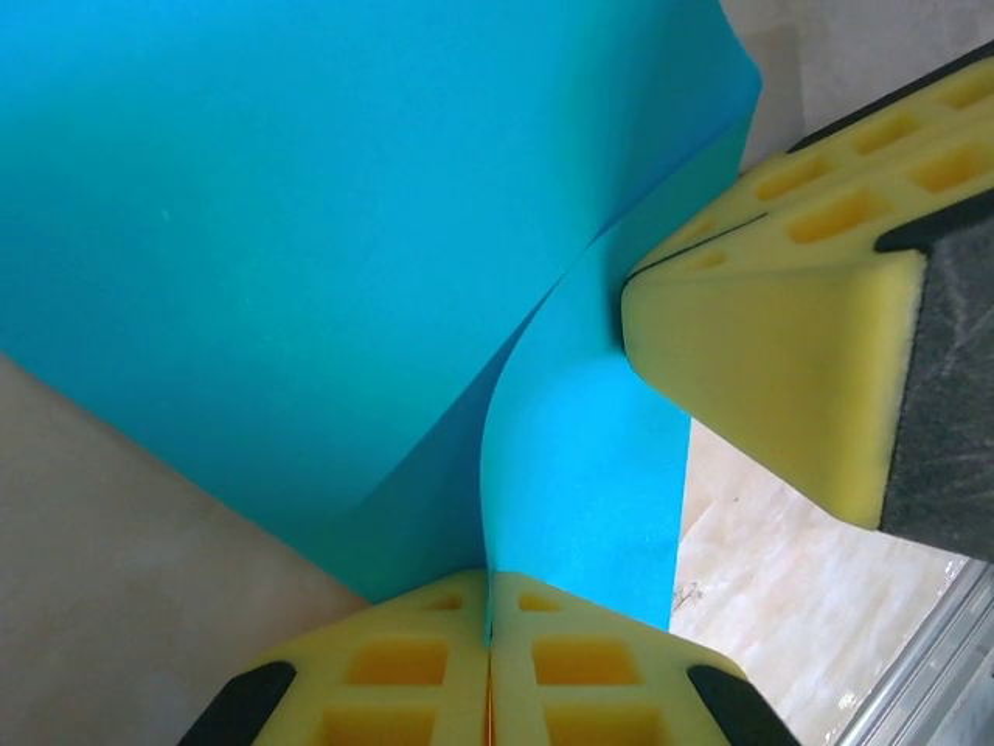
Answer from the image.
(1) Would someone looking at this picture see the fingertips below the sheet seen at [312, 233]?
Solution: Yes.
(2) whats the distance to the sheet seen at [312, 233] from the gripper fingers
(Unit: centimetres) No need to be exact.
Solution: 6 cm.
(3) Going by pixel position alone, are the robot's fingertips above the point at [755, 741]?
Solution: Yes.
